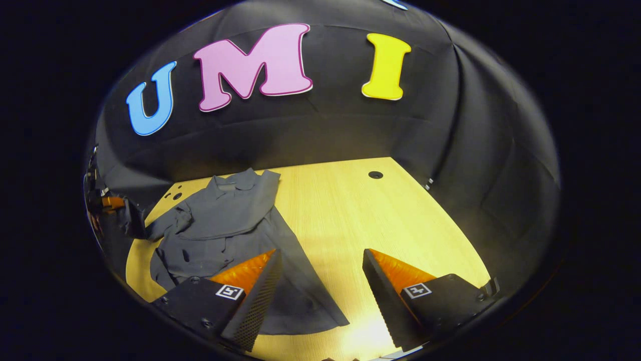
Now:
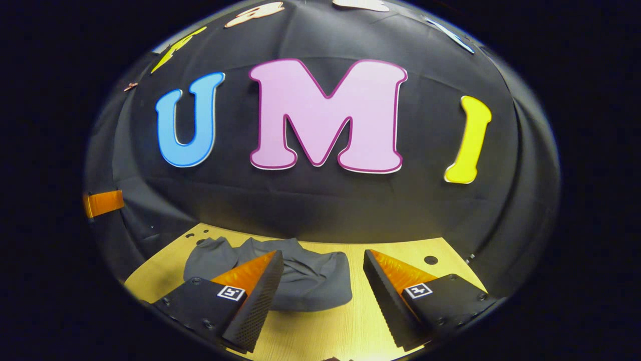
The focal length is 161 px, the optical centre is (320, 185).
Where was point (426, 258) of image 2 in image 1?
[371, 173]
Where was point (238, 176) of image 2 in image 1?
[195, 125]
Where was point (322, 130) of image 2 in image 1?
[245, 75]
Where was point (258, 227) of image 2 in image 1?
[220, 166]
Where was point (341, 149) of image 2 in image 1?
[261, 83]
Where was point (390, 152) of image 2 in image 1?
[300, 77]
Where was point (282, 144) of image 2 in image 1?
[219, 91]
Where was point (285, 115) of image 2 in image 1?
[219, 73]
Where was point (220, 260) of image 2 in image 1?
[194, 201]
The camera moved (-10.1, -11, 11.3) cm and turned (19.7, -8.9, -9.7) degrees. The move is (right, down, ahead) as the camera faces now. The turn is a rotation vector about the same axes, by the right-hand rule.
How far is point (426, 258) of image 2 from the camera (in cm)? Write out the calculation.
Match in image 1: (371, 173)
Lens distortion: too large to triangulate
Estimated depth ≈ 40.5 cm
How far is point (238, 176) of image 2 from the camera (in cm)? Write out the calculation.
Match in image 1: (195, 125)
Lens distortion: too large to triangulate
Estimated depth ≈ 38.2 cm
